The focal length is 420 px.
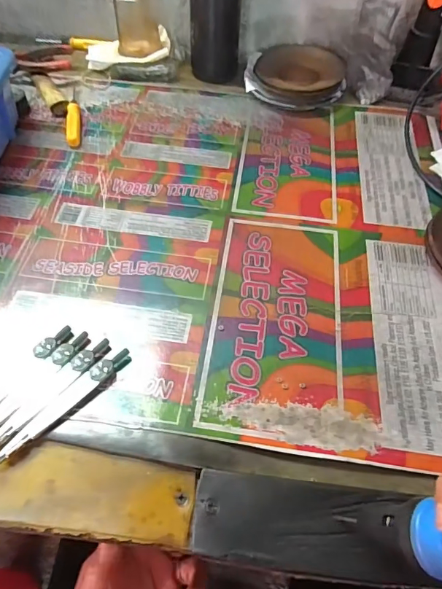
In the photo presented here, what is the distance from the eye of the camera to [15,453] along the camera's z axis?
287mm

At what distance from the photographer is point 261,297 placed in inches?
14.83

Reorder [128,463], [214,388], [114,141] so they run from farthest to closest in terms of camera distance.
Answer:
1. [114,141]
2. [214,388]
3. [128,463]

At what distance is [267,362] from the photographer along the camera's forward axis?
0.338m

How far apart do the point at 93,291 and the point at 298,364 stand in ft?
0.612

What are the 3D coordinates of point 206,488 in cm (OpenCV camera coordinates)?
(-0.9, 12.6, 27.4)

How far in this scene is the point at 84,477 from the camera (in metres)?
0.281

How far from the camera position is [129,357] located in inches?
13.23

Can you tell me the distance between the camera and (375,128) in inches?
21.10

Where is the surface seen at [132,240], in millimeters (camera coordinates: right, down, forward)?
(-86, -52, 411)

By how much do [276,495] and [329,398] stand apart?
0.085m

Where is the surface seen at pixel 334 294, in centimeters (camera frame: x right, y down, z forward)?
(10.2, 0.0, 38.1)

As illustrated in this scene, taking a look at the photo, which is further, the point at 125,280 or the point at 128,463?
the point at 125,280

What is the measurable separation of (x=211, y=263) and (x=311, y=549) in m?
0.240

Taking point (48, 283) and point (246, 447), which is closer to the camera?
point (246, 447)

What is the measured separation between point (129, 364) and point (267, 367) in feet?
0.357

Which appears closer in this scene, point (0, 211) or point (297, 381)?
point (297, 381)

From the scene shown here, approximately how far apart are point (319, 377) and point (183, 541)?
151 mm

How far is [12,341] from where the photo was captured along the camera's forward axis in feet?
1.105

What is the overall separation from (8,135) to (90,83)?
0.156 metres

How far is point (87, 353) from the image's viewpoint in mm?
328

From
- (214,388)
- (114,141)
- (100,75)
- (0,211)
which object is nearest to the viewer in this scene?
(214,388)

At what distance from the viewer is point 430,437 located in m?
0.306
